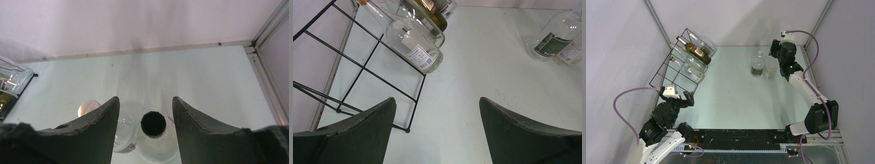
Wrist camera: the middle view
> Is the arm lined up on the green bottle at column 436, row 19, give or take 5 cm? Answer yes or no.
no
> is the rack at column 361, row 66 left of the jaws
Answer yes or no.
yes
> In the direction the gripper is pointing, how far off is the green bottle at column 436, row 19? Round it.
39 cm along the approach axis.
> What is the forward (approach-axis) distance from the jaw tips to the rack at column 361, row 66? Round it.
15 cm forward.
